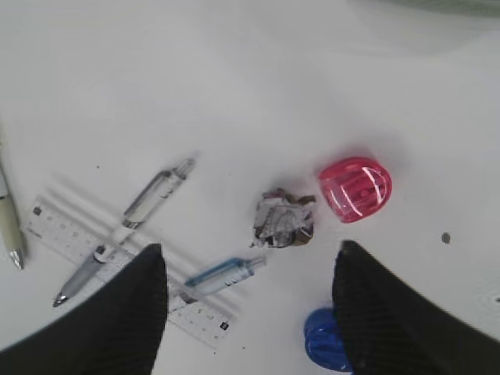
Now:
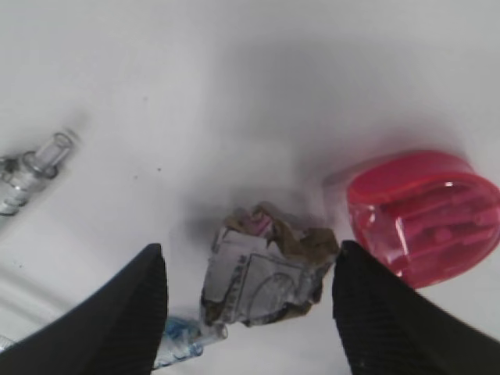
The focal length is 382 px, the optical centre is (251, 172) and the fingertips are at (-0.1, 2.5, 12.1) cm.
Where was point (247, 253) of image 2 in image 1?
[273, 206]
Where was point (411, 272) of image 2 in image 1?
[352, 213]
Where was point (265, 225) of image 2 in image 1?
[281, 195]
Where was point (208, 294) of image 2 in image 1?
[256, 225]
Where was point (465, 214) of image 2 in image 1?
[373, 183]
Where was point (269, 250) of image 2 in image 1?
[283, 202]
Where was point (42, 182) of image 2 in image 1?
[180, 180]
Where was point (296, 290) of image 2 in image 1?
[296, 217]
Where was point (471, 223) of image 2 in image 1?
[376, 187]
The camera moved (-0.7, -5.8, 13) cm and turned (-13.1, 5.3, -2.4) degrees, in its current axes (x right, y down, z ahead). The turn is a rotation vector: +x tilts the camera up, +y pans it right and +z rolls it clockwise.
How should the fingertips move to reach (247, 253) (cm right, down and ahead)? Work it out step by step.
In image 1: (273, 206)
Lens distortion: small
Without the rotation = (273, 206) rotated by (13.1, -5.3, 2.4) degrees = (238, 118)
Disparity in y = 118 − 253 = -135 px
Pixels from centre = 118 − 172 = -54 px
Depth = (focal length × move down − pixels from centre × move ahead) ÷ disparity = (382 × (-5.8) − (-54) × 13) ÷ (-135) = (-2215.6 − (-702)) ÷ (-135) = -1513.6 ÷ (-135) = 11.2 cm
Right of the camera = (x − centre x) × depth ÷ focal length = (247 − 251) × 11.2 ÷ 382 = -0.1 cm
Down from the camera = (y − centre y) × depth ÷ focal length = (253 − 172) × 11.2 ÷ 382 = 2.4 cm
From the fingertips = (right, down, depth) − fingertips = (-0.1, 2.4, 11.2) − (-0.1, 2.5, 12.1) = (0.0, -0.1, -0.9) cm
Between the fingers? yes
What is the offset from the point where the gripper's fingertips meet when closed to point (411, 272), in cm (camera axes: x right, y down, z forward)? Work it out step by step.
In image 1: (352, 213)
Lens distortion: small
Without the rotation = (352, 213) rotated by (13.1, -5.3, 2.4) degrees = (315, 129)
Disparity in y = 129 − 272 = -143 px
Pixels from centre = 129 − 172 = -43 px
Depth = (focal length × move down − pixels from centre × move ahead) ÷ disparity = (382 × (-5.8) − (-43) × 13) ÷ (-143) = (-2215.6 − (-559)) ÷ (-143) = -1656.6 ÷ (-143) = 11.6 cm
Right of the camera = (x − centre x) × depth ÷ focal length = (411 − 251) × 11.6 ÷ 382 = 4.9 cm
Down from the camera = (y − centre y) × depth ÷ focal length = (272 − 172) × 11.6 ÷ 382 = 3.0 cm
From the fingertips = (right, down, depth) − fingertips = (4.9, 3.0, 11.6) − (-0.1, 2.5, 12.1) = (5.0, 0.5, -0.5) cm
Between the fingers? maybe
